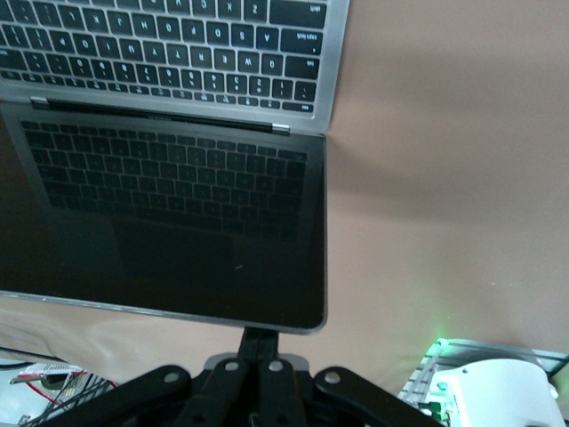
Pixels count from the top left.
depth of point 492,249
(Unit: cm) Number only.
38.0
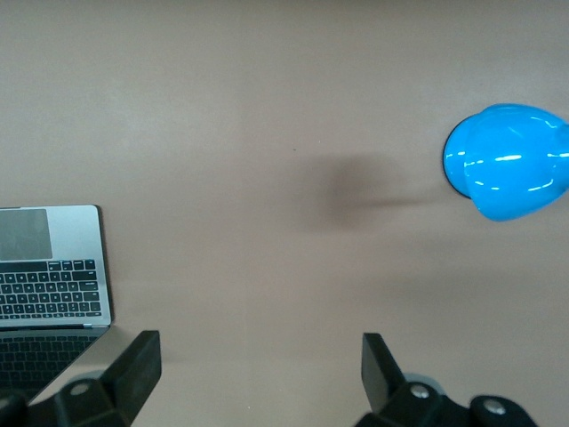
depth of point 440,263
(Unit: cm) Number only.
58.5
